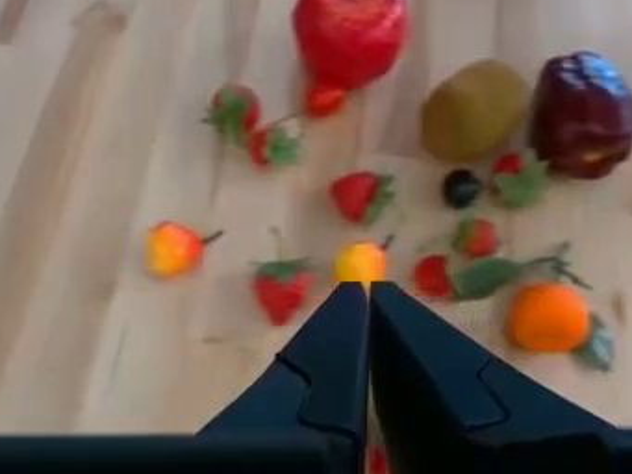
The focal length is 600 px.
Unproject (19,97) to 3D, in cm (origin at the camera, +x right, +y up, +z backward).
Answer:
(-19.5, 9.2, -39.4)

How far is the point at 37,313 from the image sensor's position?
0.339m

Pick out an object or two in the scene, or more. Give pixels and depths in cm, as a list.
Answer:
- small yellow-orange fruit (364,260): 34.3 cm

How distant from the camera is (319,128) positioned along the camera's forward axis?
40.7 cm

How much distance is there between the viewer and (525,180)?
37.8 centimetres

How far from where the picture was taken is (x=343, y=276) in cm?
34.7

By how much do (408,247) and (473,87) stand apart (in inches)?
4.19

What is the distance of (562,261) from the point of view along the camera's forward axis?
0.383 meters

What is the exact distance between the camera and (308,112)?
0.410m

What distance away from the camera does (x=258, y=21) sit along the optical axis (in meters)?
0.440

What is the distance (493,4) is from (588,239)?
0.676 feet

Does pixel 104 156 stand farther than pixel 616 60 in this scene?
No

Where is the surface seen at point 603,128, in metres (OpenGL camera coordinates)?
(0.173, 0.065, -0.358)

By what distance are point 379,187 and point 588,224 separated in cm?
14.8

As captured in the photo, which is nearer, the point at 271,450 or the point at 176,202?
the point at 271,450

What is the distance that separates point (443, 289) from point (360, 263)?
0.054 meters

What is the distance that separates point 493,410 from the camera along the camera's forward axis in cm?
6.2

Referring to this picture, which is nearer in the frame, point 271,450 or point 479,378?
point 271,450
